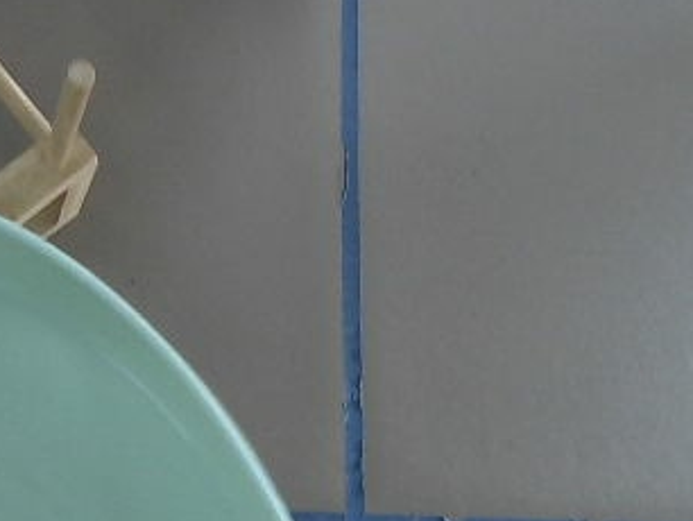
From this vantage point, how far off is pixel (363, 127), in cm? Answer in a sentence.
The camera's distance to pixel (363, 127) comes out to 52.1 cm.
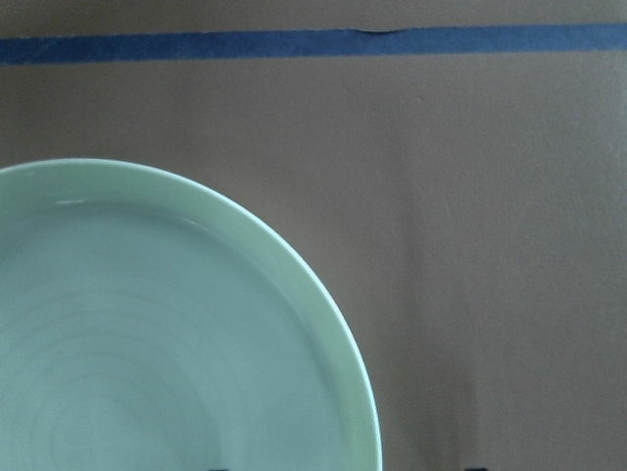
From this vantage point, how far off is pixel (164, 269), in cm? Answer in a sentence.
The camera's distance to pixel (164, 269) comes out to 15.4 cm.
